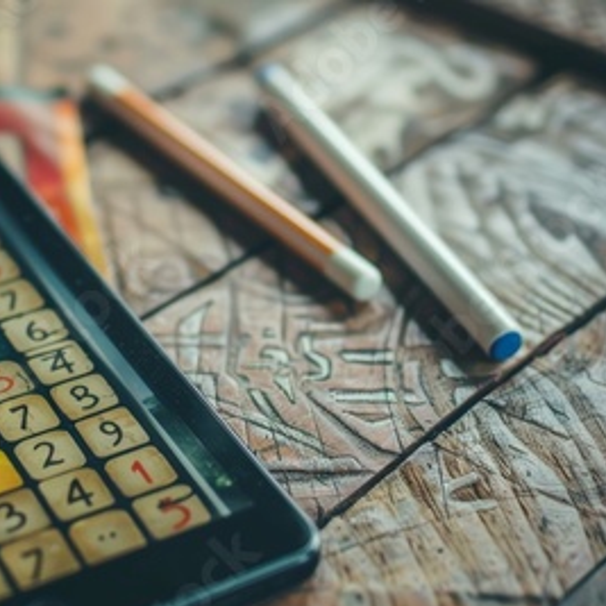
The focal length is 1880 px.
The distance from the marker near <391, 216> to the wooden pencil near <234, 184> is 2.1 inches.
